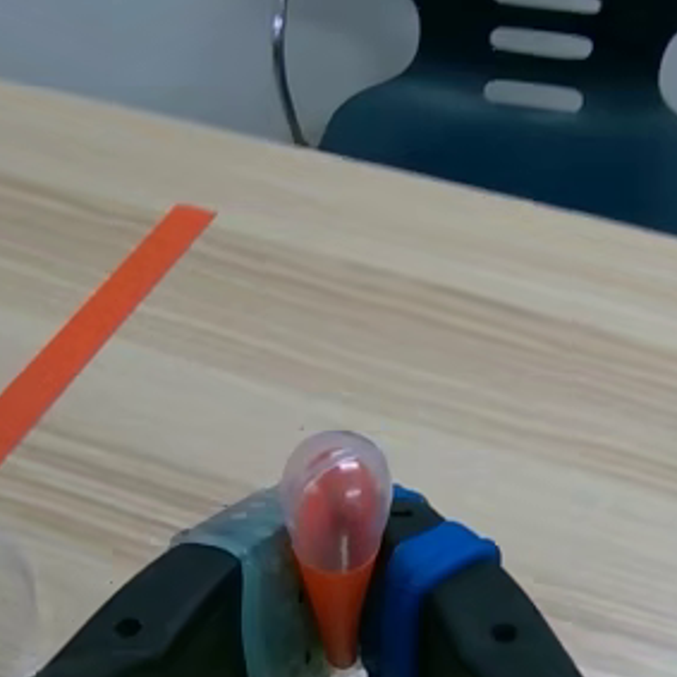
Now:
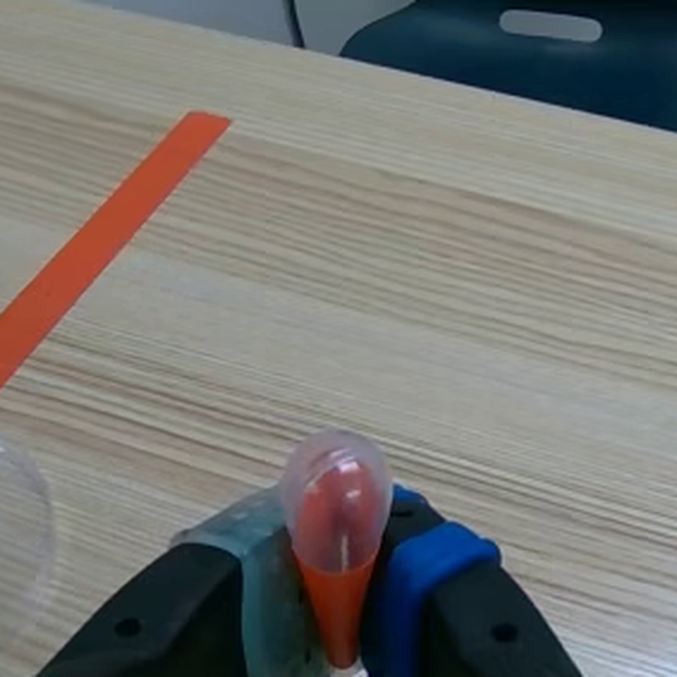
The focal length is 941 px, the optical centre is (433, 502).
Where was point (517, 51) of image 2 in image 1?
[500, 121]
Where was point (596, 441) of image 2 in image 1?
[547, 528]
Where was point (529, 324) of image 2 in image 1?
[488, 414]
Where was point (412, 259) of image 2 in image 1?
[380, 351]
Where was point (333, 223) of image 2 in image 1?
[307, 315]
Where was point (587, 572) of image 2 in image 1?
hidden
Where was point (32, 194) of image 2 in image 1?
[25, 286]
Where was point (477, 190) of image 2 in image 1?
[443, 283]
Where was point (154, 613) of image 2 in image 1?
on the gripper
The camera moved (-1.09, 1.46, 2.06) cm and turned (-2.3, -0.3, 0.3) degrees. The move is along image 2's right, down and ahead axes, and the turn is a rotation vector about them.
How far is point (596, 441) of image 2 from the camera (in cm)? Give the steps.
In image 1: (547, 528)
Lens distortion: small
Corrected for the turn = (547, 528) rotated by (2.3, 0.3, -0.3) degrees = (552, 490)
Shift in y = 490 − 441 = 49 px
Pixels from centre = 490 − 502 = -12 px
Depth = (focal length × move down − pixels from centre × move ahead) / shift = (941 × 1.46 − (-12) × 2.06) / 49 = (1373.86 − (-24.72)) / 49 = 1398.58 / 49 = 28.5 cm
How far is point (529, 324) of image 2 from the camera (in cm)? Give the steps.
In image 1: (488, 414)
Lens distortion: small
Corrected for the turn = (488, 414) rotated by (2.3, 0.3, -0.3) degrees = (493, 375)
Shift in y = 375 − 324 = 51 px
Pixels from centre = 375 − 502 = -127 px
Depth = (focal length × move down − pixels from centre × move ahead) / shift = (941 × 1.46 − (-127) × 2.06) / 51 = (1373.86 − (-261.62)) / 51 = 1635.48 / 51 = 32.1 cm
